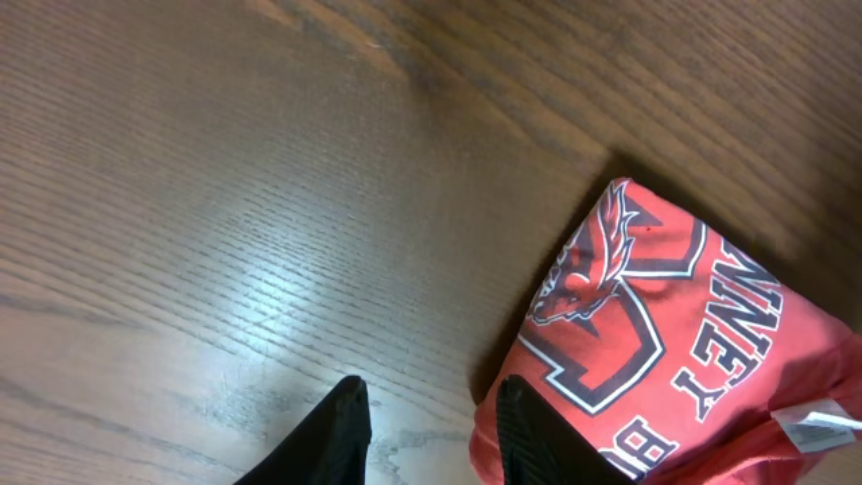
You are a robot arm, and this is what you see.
From the wrist camera view, how far is the white tag at (818, 425) from the fingertips?
275 mm
